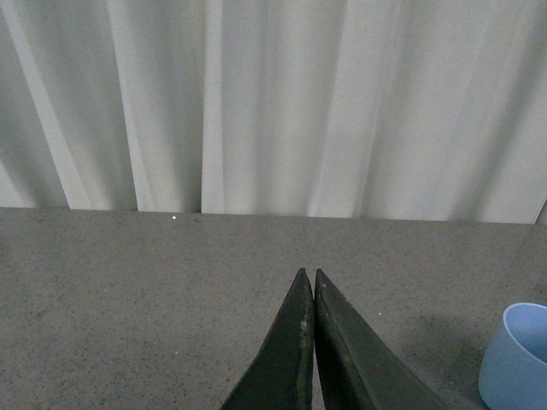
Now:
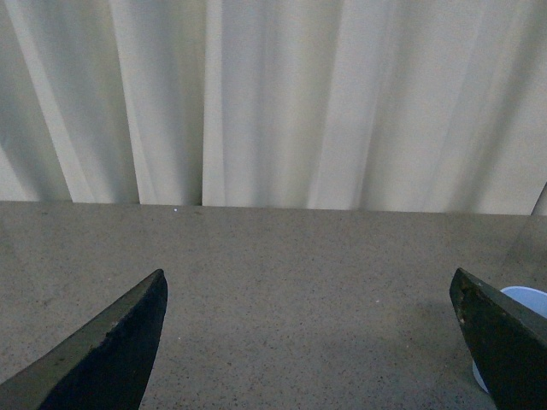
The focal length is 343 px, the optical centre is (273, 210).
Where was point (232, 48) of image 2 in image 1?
[233, 54]
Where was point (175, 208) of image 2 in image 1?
[174, 216]
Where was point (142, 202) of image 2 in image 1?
[140, 209]
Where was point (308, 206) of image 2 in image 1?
[308, 214]
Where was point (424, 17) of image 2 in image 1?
[428, 23]
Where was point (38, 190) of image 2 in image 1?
[35, 197]
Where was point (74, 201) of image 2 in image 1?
[71, 207]
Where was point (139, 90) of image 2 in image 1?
[137, 96]
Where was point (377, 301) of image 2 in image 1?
[379, 313]
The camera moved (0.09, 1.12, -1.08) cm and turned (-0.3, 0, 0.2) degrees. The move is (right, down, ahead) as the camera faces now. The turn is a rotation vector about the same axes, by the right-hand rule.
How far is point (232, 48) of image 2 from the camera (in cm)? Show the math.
Same point in image 1: (233, 54)
Lens distortion: small
Without the rotation = (233, 54) rotated by (0.3, 0, -0.2) degrees = (232, 52)
Disparity in y = 52 - 48 = 4 px, too small to triangulate
Depth by eye ≈ 50.5 cm
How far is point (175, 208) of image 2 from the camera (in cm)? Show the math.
Same point in image 1: (174, 216)
Lens distortion: small
Without the rotation = (174, 216) rotated by (0.3, 0, -0.2) degrees = (174, 215)
Disparity in y = 215 - 208 = 7 px, too small to triangulate
Depth by eye ≈ 66.5 cm
